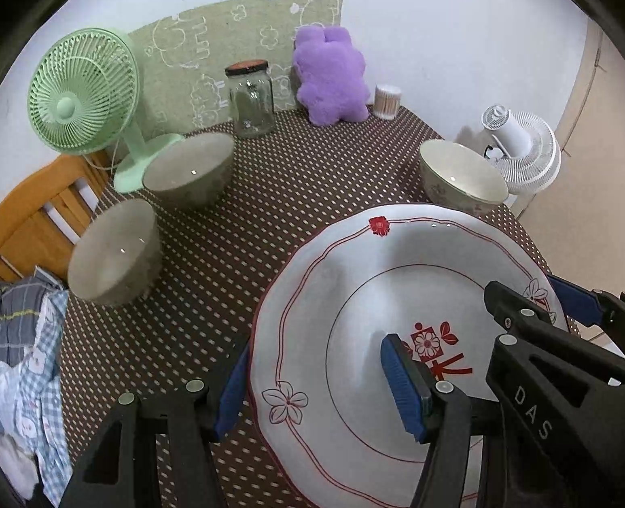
Operator: Tell me how much more distant point [282, 171] is than point [255, 292].
Robot: 10.7 centimeters
Operator: What's the camera's distance to point [334, 469]?
Robot: 7.1 centimeters
Operator: Estimate the camera's range to point [387, 470].
Robot: 7.5 centimeters
Operator: Quick one: depth of point [191, 368]?
Robot: 18.4 centimeters
Operator: What's the camera's distance to point [215, 335]?
Robot: 20.2 centimeters
